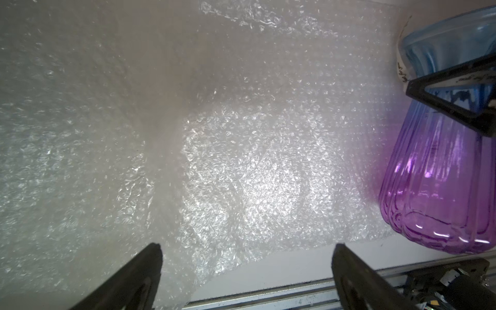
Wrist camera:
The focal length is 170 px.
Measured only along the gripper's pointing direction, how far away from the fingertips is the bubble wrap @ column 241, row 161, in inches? 4.8 in
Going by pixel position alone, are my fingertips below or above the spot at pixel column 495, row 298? above
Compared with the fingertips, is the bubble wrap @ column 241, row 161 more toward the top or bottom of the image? top
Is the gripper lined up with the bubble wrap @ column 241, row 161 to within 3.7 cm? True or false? true
